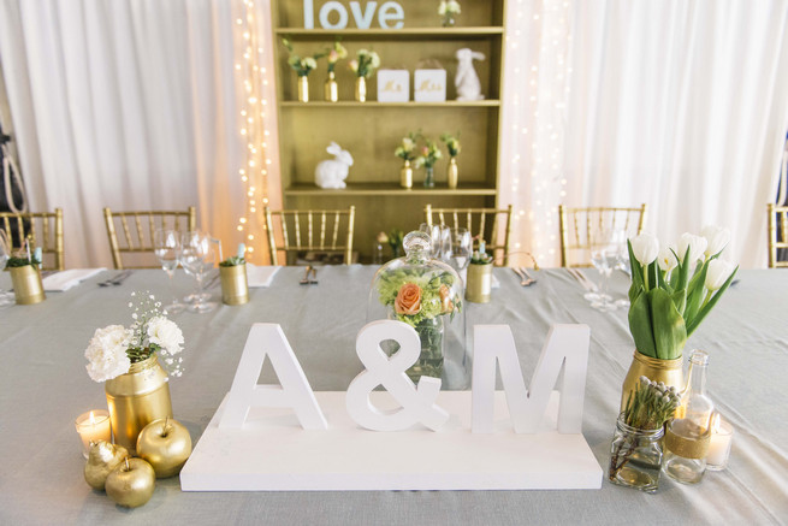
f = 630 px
(1) What is the real-world size of the glass cloche at its longest?
Solution: Best guess, 28.9 centimetres.
(2) Any idea how wide the glass cloche is?
Solution: I'd say 18.4 centimetres.
(3) Could a parallel gripper set to 4.4 centimetres close around the clear glass bottle? Return a boolean.
Solution: false
(4) Does a 4 centimetres opening suffice to grasp the gold painted vase located at (137, 400) across its width? Return a boolean.
Solution: false
(5) Looking at the picture, what's the actual width of the gold apple located at (165, 445)?
Solution: I'd estimate 7.7 centimetres.
